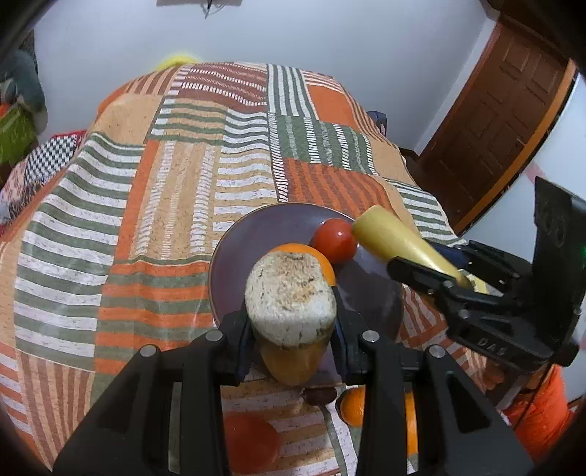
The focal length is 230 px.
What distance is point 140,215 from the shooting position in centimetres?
21.1

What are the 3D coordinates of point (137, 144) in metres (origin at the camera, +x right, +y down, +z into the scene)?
(-0.225, -0.132, 0.248)

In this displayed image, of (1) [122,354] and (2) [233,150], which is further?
(2) [233,150]

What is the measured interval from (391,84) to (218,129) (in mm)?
1568

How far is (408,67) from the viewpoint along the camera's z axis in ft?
3.707

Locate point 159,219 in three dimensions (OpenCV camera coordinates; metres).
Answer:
(-0.148, -0.018, 0.215)

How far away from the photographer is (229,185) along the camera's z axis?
26.9 centimetres

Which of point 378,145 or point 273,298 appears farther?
point 378,145

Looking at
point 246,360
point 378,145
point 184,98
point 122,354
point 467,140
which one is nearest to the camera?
point 246,360

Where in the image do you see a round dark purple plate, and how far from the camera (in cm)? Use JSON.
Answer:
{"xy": [256, 234], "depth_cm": 22.4}

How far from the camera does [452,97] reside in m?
1.376

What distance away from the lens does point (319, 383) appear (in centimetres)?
15.1

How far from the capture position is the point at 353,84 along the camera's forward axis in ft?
3.981

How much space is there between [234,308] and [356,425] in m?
0.143

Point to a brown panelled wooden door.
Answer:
(502, 121)

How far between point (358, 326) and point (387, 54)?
166.5 cm

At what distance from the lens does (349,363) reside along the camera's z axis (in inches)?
2.62

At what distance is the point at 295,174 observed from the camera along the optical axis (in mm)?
318

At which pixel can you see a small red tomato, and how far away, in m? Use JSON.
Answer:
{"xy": [335, 240], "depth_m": 0.216}

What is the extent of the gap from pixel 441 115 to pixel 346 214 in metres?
2.140
